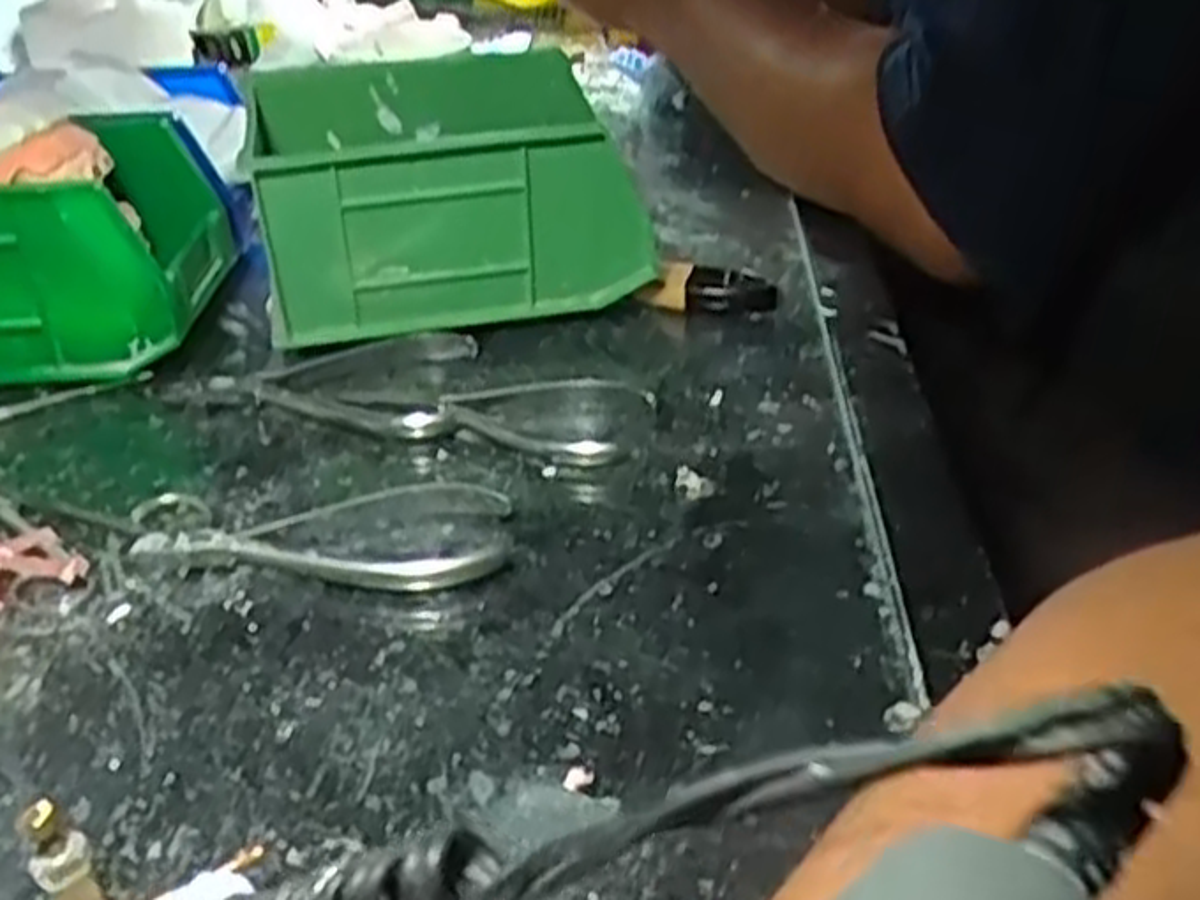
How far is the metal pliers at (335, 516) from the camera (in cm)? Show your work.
Edge pixels: (130, 547), (512, 547)
Physical span across the line of sight ~ 13.1 cm
Apparent span = 512 - 130 = 382 px
Focal length ~ 1260 px
Distance = focal length * physical span / apparent span = 1260 * 13.1 / 382 = 43.2 cm
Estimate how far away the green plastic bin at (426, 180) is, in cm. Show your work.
Edge pixels: (258, 221), (630, 172)
Physical span across the line of sight ~ 17.0 cm
Apparent span = sqrt((630 - 258)**2 + (221 - 172)**2) = 375 px
Distance = focal length * physical span / apparent span = 1260 * 17.0 / 375 = 57.1 cm
